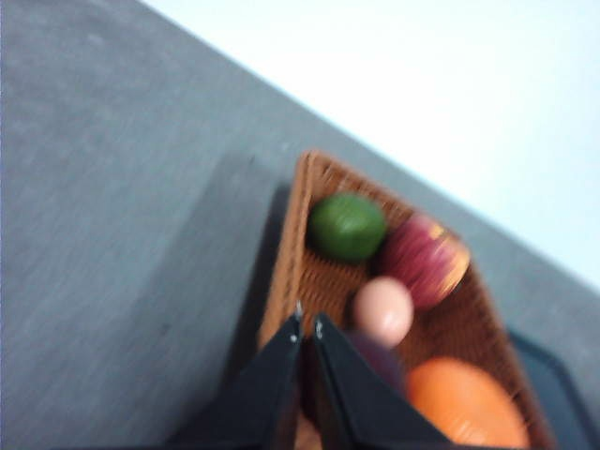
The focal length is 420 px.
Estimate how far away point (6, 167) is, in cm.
27.1
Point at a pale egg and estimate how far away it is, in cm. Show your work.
Position in the image: (382, 311)
Opposite edges: (358, 292), (410, 326)
Size in the image = √((410 - 358)² + (326 - 292)²) = 62 px
Actual size ≈ 4.4 cm
Depth = focal length × actual size / size in the image = 420 × 4.4 / 62 = 29.8 cm
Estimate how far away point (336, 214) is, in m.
0.346
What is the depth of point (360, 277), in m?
0.381
